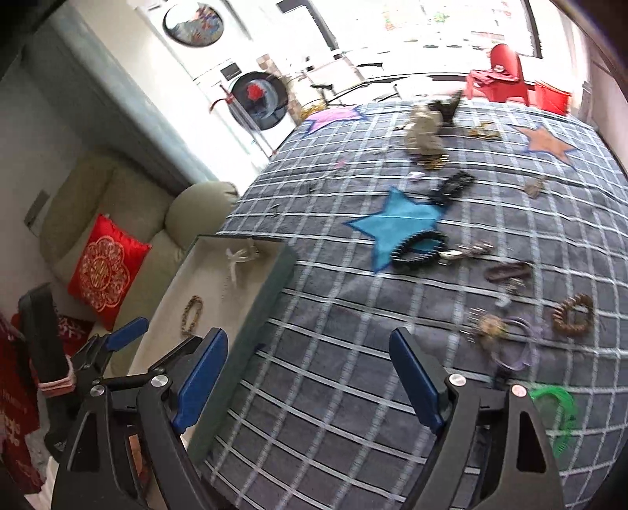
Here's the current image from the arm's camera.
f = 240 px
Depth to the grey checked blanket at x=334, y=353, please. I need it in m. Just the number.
0.216

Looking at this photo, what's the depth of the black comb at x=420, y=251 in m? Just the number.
0.231

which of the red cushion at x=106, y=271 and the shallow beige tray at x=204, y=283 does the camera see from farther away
red cushion

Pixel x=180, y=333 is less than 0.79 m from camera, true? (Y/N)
Y

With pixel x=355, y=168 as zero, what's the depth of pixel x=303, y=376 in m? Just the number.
-0.136

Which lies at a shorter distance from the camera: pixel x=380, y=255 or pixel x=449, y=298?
pixel x=449, y=298

